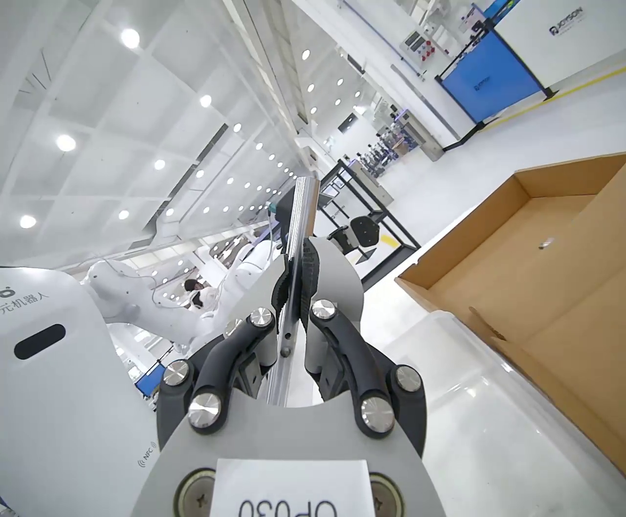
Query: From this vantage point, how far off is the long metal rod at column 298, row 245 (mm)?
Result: 128 millimeters
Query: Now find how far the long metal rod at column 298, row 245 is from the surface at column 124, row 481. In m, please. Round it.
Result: 0.39 meters
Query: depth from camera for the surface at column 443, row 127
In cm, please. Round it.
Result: 374 centimeters
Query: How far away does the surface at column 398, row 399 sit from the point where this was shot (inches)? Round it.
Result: 3 inches
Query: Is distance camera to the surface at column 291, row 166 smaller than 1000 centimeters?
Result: yes
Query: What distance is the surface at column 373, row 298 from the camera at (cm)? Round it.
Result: 69 centimeters
